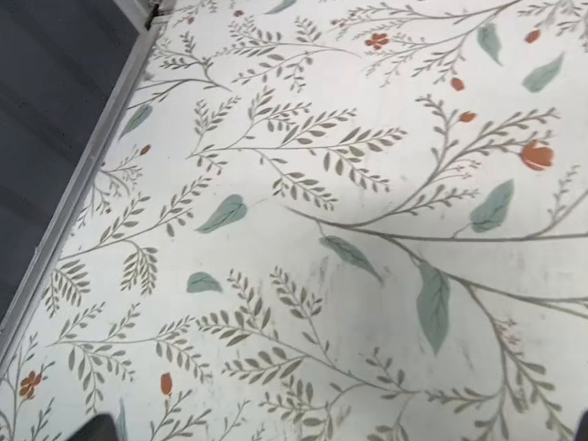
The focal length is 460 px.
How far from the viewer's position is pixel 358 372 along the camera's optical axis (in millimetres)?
208

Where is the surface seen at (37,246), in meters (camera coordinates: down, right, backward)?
(0.017, -0.201, -0.392)

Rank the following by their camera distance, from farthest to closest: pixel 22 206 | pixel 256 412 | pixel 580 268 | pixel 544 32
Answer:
pixel 22 206, pixel 544 32, pixel 256 412, pixel 580 268

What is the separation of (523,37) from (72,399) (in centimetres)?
30.9

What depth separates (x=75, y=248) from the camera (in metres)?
0.307

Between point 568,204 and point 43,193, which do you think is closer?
point 568,204

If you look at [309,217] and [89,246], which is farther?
[89,246]

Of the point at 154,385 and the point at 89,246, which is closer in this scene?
the point at 154,385

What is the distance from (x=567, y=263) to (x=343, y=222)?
0.108 m

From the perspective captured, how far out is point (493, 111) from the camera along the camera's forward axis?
0.773ft

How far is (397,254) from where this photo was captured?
0.223m

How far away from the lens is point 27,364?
0.281 m

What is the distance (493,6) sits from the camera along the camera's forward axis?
26.5 cm

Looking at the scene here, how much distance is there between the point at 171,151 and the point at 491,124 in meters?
0.204

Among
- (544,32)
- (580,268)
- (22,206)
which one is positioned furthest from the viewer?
(22,206)

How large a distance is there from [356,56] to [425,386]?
19.2 centimetres

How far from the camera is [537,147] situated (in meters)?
0.217

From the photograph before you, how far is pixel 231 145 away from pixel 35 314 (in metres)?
0.147

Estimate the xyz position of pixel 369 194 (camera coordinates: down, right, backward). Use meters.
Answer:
(-0.014, 0.042, -0.244)

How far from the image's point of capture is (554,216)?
0.201 meters

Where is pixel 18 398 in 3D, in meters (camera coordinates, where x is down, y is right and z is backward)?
(0.087, -0.145, -0.272)

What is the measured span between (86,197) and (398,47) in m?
0.227

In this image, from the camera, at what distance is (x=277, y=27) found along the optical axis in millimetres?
331
